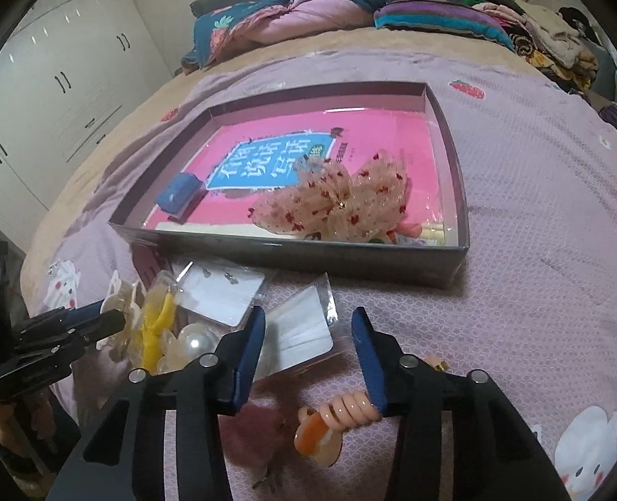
is there a white card here Answer: Yes.
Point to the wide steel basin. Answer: Not in this picture.
Locate a grey box with one point. Answer: (289, 250)
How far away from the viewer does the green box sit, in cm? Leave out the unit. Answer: Not in view.
